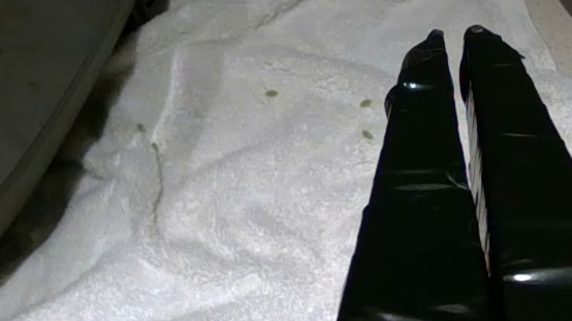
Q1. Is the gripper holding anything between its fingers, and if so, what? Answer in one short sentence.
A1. No, there is no object visible between the gripper's fingers.

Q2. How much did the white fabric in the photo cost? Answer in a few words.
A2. Can't tell from the photo.

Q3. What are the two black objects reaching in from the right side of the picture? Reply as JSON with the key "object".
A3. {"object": "gripper fingers"}

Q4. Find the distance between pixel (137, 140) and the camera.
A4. 16.3 inches

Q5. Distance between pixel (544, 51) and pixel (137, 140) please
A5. 10.6 inches

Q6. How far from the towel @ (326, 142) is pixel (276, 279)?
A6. 3.5 inches

